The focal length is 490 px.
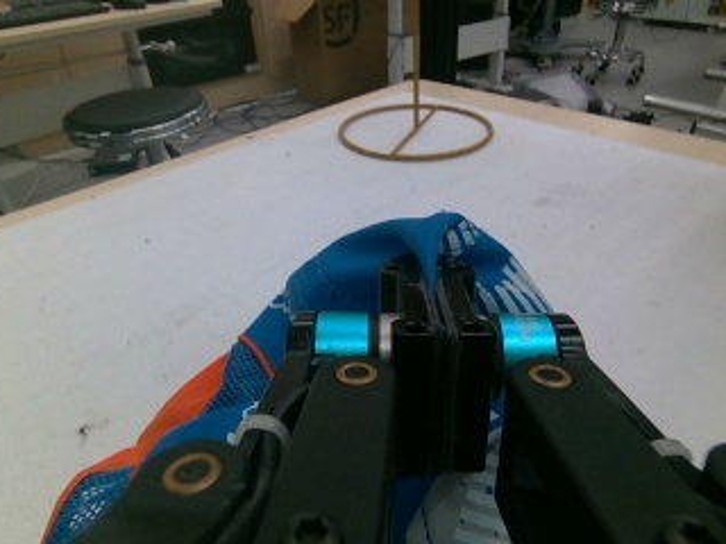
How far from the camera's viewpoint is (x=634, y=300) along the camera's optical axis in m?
0.277

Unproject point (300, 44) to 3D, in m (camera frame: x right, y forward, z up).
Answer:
(-0.315, 2.507, 1.161)

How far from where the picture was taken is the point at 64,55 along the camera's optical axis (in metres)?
2.054

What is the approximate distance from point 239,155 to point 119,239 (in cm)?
16.0

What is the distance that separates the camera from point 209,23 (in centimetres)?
249.9

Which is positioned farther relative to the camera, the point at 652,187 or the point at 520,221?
the point at 652,187

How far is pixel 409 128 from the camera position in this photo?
0.521 meters

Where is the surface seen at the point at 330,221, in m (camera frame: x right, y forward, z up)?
(-0.024, 0.368, 0.038)

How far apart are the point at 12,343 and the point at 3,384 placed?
0.033m

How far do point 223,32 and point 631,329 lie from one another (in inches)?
109.01

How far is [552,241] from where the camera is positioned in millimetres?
330

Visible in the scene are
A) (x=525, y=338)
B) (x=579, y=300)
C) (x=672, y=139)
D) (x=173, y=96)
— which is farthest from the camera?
(x=173, y=96)

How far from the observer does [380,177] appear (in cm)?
42.5

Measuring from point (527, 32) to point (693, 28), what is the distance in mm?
1629

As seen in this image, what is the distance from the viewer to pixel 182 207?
0.397 metres

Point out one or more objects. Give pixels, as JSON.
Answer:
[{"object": "cap", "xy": [488, 255]}]

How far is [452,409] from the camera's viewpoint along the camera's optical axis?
3.33 inches
